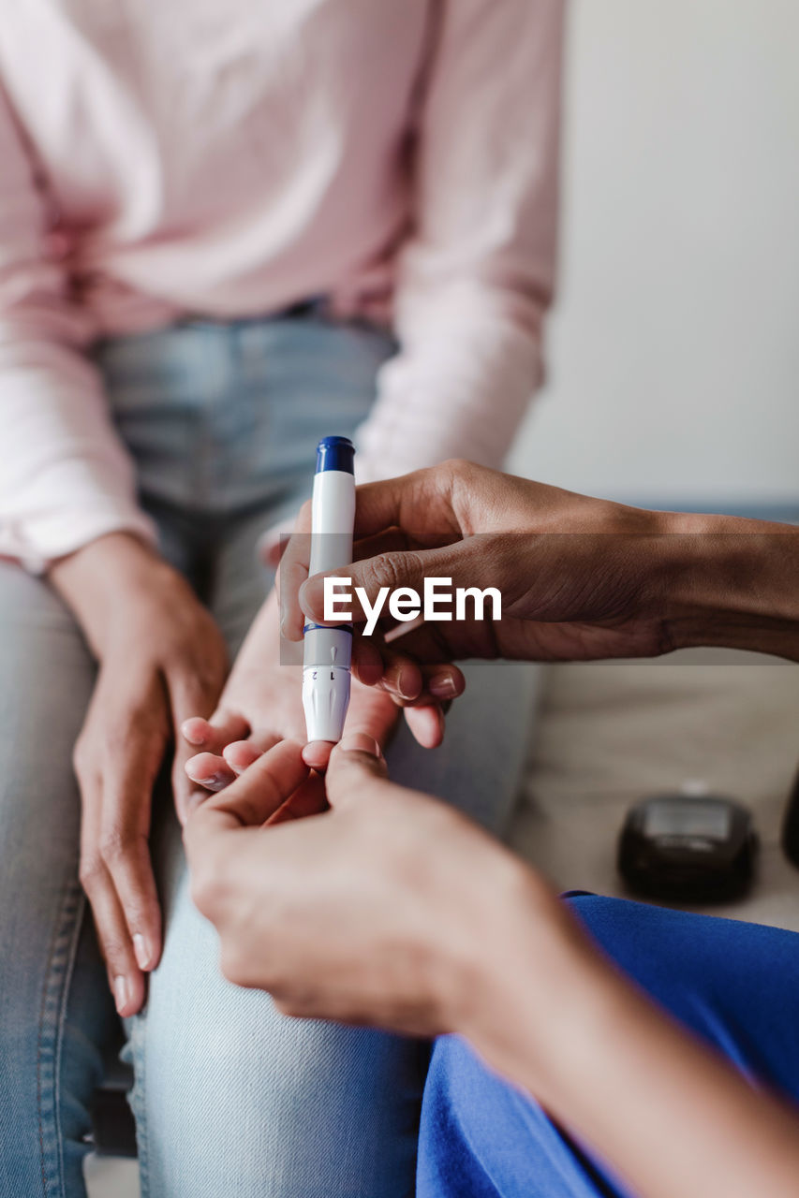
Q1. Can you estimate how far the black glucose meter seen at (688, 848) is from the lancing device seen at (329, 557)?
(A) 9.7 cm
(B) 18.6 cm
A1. B

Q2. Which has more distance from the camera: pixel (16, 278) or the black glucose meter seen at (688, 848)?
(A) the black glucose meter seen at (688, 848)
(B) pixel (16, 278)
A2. B

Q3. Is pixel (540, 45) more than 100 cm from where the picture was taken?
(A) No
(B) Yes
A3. A

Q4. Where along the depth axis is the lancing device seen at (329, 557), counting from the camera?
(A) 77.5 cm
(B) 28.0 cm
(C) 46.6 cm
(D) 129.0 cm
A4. C

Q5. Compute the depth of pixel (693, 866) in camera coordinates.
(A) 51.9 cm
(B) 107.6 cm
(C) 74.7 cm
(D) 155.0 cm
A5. A

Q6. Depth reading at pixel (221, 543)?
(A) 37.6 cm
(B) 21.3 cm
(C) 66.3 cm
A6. C

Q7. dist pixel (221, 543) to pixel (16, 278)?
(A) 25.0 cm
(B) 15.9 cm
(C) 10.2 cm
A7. B

